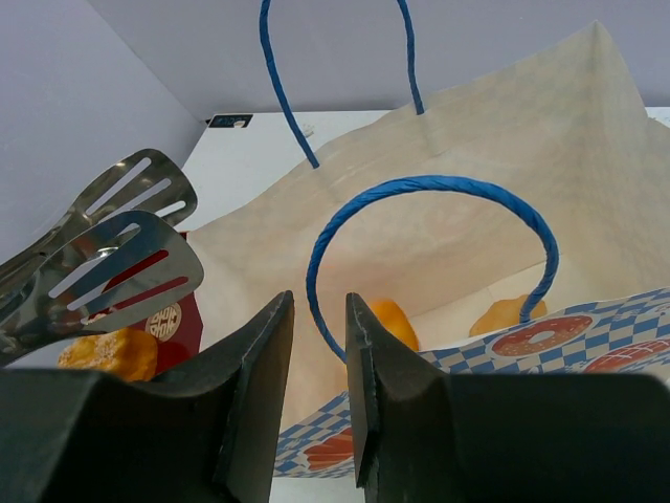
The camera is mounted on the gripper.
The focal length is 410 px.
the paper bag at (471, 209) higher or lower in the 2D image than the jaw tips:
higher
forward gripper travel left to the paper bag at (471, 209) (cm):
17
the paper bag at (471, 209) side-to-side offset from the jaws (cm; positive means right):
12
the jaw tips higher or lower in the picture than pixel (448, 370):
higher
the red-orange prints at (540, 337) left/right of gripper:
right
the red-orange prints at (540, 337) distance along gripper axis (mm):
11
